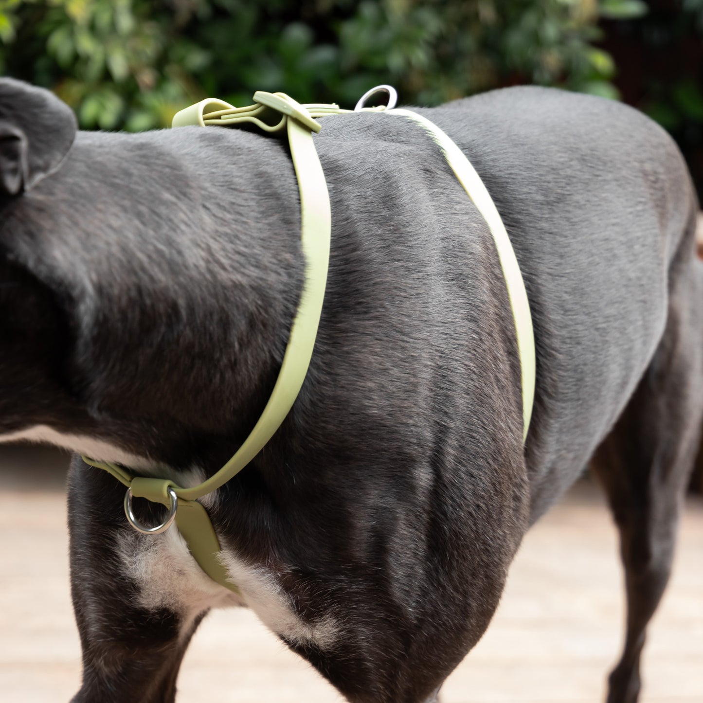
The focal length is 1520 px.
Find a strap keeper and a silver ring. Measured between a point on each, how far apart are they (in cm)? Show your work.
Strap keeper: at (153, 489), depth ≈ 88.6 cm
Silver ring: at (157, 527), depth ≈ 89.5 cm
Offset across the image ≈ 2.3 cm
Depth offset = 89.5 − 88.6 = 0.9 cm
Distance = √(offset across the image² + depth offset²) = √(2.3² + 0.9²) = 2.5 cm
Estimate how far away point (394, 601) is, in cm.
90.3
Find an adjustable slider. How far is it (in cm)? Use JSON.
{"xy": [287, 108], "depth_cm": 89.5}
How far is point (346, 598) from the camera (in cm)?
90.1
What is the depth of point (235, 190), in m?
0.857
